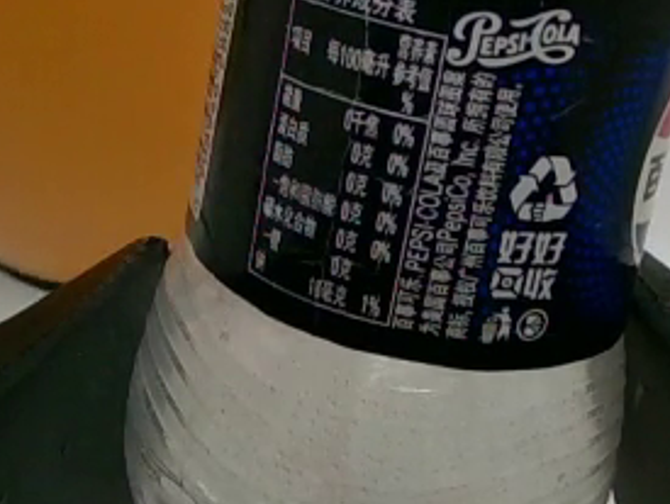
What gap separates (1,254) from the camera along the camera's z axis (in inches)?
16.02

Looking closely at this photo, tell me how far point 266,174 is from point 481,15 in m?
0.027

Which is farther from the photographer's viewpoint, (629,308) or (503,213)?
(629,308)

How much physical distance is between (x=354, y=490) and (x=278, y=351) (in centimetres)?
1.6

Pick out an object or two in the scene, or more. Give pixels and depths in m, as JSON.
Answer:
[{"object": "dark label", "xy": [447, 164], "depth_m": 0.091}]

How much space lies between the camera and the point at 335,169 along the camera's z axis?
9.3 centimetres

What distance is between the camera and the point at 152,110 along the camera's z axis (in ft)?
1.058

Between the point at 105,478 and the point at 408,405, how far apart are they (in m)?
0.044

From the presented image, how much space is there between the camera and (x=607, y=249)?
0.100m

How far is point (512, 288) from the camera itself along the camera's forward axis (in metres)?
0.096

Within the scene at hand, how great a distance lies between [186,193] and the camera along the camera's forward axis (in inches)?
15.09

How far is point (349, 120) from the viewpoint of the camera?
0.091 m

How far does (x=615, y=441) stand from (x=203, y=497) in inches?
1.97

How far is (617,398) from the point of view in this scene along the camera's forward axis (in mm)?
116

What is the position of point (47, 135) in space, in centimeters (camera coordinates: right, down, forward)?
(-8.9, -3.7, 30.5)

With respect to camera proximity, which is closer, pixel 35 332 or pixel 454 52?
pixel 454 52

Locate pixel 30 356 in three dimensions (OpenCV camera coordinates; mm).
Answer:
(-30, 10, 102)
